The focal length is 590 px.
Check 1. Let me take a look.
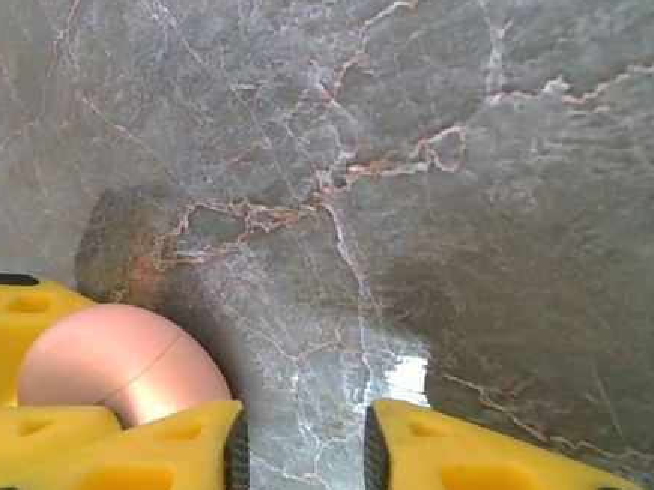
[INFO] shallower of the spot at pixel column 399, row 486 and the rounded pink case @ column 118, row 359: the spot at pixel column 399, row 486
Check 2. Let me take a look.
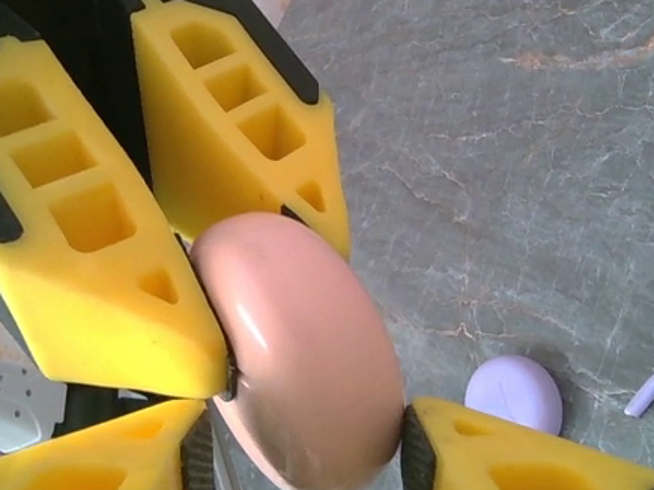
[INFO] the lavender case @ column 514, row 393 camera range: 0.284 m
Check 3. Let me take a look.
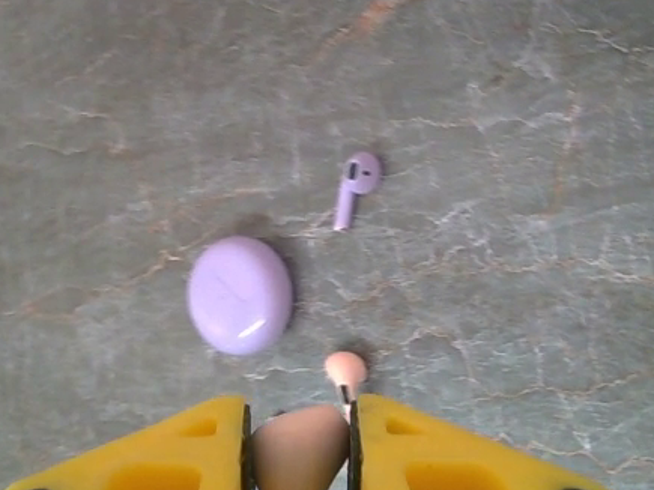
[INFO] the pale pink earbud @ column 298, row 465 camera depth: 0.087 m
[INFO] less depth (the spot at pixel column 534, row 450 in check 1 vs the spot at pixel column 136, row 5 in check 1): the spot at pixel column 534, row 450 in check 1
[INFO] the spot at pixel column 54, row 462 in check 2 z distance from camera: 0.070 m
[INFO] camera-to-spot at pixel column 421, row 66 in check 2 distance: 0.428 m
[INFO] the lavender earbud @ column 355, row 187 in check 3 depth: 0.219 m
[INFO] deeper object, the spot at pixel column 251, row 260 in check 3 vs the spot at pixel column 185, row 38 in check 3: the spot at pixel column 185, row 38 in check 3
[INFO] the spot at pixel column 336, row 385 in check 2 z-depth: 0.083 m
